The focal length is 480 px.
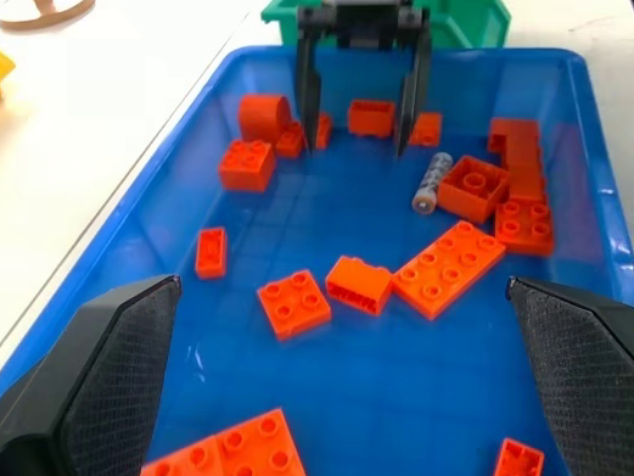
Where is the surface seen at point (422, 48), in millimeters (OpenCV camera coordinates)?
(62, -112, 288)

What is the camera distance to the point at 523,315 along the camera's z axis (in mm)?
100

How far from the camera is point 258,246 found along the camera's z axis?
283 millimetres

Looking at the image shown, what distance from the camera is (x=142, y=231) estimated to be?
0.24 meters

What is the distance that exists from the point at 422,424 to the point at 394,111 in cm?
21.5

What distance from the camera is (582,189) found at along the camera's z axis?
0.752 ft

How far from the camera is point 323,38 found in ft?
1.00

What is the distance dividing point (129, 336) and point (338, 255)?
0.20 metres

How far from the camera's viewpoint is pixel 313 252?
275mm

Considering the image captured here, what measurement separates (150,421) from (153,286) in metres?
0.03

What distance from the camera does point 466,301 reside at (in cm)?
24.3

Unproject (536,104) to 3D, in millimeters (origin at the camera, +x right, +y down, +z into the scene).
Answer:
(143, -88, 320)

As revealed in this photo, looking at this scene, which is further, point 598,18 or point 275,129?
point 598,18

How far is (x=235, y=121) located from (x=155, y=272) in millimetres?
133

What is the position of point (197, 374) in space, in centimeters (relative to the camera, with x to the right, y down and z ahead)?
(-5.8, 6.7, 22.8)

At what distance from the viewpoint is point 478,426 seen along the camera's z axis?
20.1 cm

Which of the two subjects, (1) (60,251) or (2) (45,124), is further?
(2) (45,124)

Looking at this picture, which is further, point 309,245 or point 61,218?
point 61,218

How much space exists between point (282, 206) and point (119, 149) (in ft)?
0.53

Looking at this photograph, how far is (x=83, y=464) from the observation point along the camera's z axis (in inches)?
2.27

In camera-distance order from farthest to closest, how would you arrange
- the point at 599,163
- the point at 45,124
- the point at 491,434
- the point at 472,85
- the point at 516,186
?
the point at 45,124
the point at 472,85
the point at 516,186
the point at 599,163
the point at 491,434

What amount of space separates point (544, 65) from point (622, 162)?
82 mm

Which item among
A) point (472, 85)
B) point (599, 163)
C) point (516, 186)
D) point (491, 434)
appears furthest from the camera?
point (472, 85)
